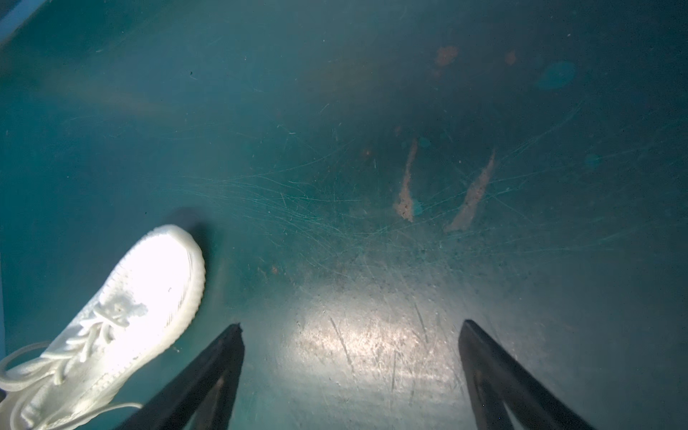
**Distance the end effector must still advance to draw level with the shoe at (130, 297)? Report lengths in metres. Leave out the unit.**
0.108

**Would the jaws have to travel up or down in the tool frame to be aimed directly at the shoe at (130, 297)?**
down

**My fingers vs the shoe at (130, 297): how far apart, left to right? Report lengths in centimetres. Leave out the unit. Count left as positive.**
20.8

